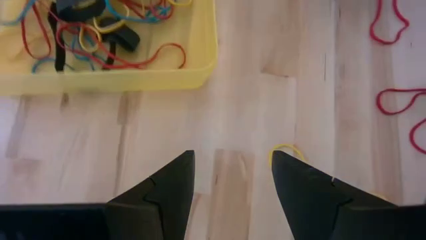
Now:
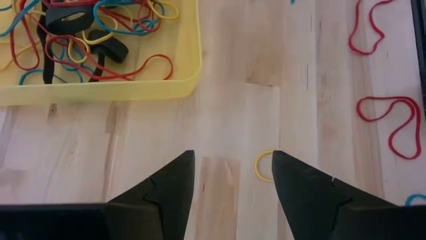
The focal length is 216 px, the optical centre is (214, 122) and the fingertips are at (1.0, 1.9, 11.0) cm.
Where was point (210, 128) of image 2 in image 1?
[224, 120]
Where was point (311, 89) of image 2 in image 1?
[329, 80]
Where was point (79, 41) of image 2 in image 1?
[90, 29]
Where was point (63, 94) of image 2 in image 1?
[75, 83]
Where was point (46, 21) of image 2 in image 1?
[57, 8]
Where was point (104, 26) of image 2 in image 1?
[116, 13]
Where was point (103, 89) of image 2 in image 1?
[115, 79]
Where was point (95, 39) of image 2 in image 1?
[106, 26]
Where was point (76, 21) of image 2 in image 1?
[87, 7]
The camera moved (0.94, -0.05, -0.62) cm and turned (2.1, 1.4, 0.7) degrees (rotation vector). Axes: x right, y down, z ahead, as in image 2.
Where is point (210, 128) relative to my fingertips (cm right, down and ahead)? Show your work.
In image 1: (224, 120)
Lens distortion: small
Corrected for the turn = (224, 120) rotated by (-2.1, -1.4, -0.7) degrees = (219, 128)
Parallax in x = 219 - 210 = 9 px, too small to triangulate
Depth ≈ 24.7 cm
Right of the camera = (x - centre x) × depth / focal length = (210 - 214) × 24.7 / 216 = -0.5 cm
Down from the camera = (y - centre y) × depth / focal length = (128 - 122) × 24.7 / 216 = 0.7 cm
Offset = (right, down, depth) - fingertips = (-0.5, 0.7, 24.7) - (1.0, 1.9, 11.0) = (-1.5, -1.2, 13.7) cm
Between the fingers? no
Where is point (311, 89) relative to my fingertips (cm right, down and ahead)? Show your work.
In image 1: (329, 80)
Lens distortion: small
Corrected for the turn = (329, 80) rotated by (-2.1, -1.4, -0.7) degrees = (321, 87)
Parallax in x = 321 - 311 = 10 px
Pixels from centre = 321 - 214 = 107 px
Depth = (focal length × move right - pixels from centre × move ahead) / parallax = (216 × 0.94 - 107 × (-0.62)) / 10 = (203.04 - (-66.34)) / 10 = 269.38 / 10 = 26.9 cm
Right of the camera = (x - centre x) × depth / focal length = (311 - 214) × 26.9 / 216 = 12.1 cm
Down from the camera = (y - centre y) × depth / focal length = (89 - 122) × 26.9 / 216 = -4.1 cm
Offset = (right, down, depth) - fingertips = (12.1, -4.1, 26.9) - (1.0, 1.9, 11.0) = (11.1, -6.0, 15.9) cm
Between the fingers? no
